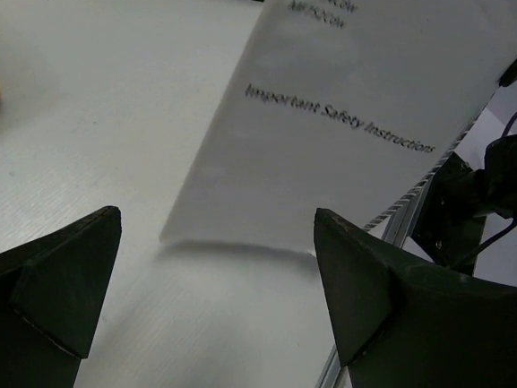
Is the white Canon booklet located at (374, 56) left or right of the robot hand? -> Right.
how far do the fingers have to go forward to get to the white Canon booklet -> 75 millimetres.
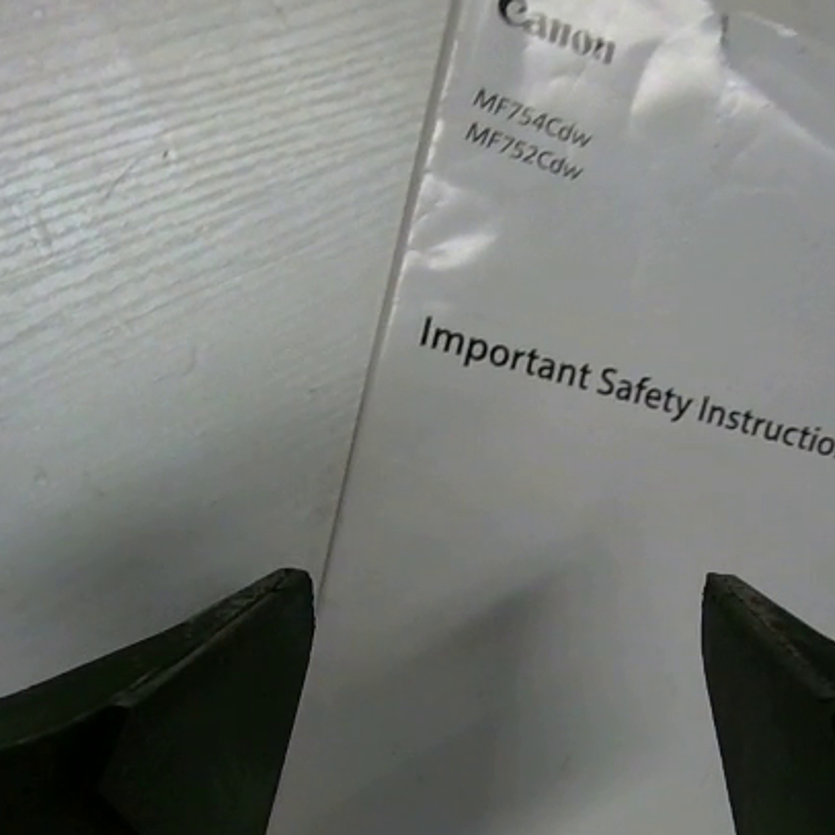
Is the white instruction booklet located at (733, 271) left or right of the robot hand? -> Right.
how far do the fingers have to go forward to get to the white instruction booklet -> 104 millimetres.
